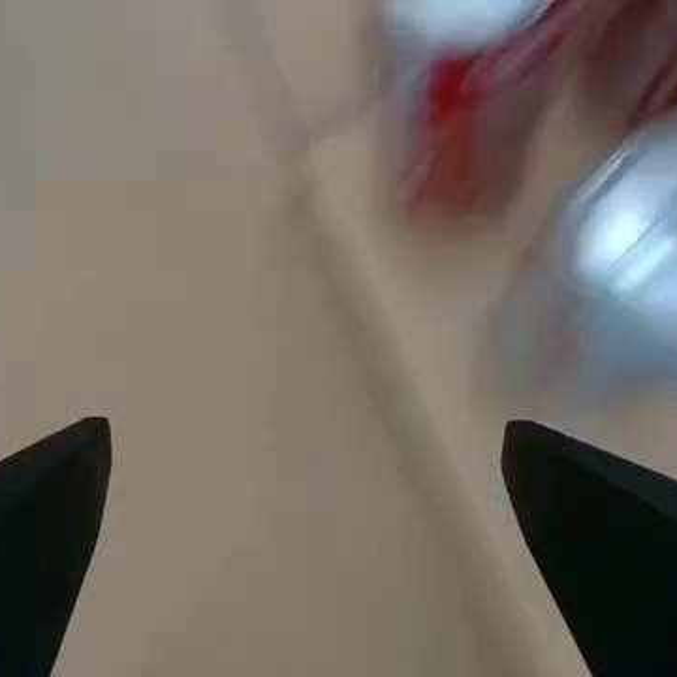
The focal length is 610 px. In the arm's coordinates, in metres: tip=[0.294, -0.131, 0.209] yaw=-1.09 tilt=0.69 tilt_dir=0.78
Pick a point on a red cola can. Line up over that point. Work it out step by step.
Red cola can: pixel (478, 49)
Going straight down, the gripper lands at: (371, 497)
Offset right in the image ≈ 0.044 m
Offset up in the image ≈ 0.112 m
Image right, in the arm's axes = (cos(yaw), sin(yaw)) = (cos(-1.09), sin(-1.09)) = (0.462, -0.887)
Image up, in the arm's axes = (-sin(yaw), cos(yaw)) = (0.887, 0.462)
Move = offset right * image right + offset up * image up = 0.044 * (0.462, -0.887) + 0.112 * (0.887, 0.462) = (0.120, 0.013) m
Goal = tip + move = (0.294, -0.131) + (0.120, 0.013) = (0.414, -0.118) m
Length of the move = sqrt(0.120^2 + 0.013^2) = 0.121 m
Already lined up (within 0.02 m)? 0.121 >= 0.02, so no
